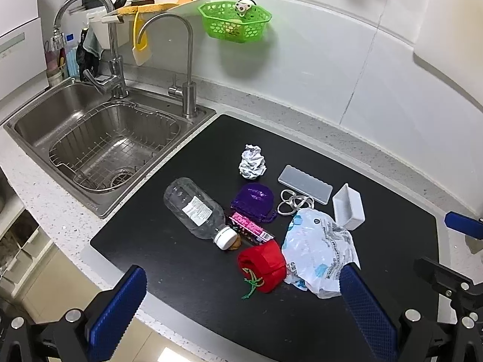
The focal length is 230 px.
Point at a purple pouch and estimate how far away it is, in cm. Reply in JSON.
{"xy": [253, 199], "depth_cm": 41.5}
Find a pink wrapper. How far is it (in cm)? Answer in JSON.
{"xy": [251, 226], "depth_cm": 35.9}
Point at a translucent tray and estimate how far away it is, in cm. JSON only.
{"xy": [304, 184], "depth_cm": 44.6}
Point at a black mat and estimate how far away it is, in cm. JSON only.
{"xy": [204, 308], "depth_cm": 29.3}
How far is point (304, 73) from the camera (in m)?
0.47
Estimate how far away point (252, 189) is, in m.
0.43
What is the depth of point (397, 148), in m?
0.47
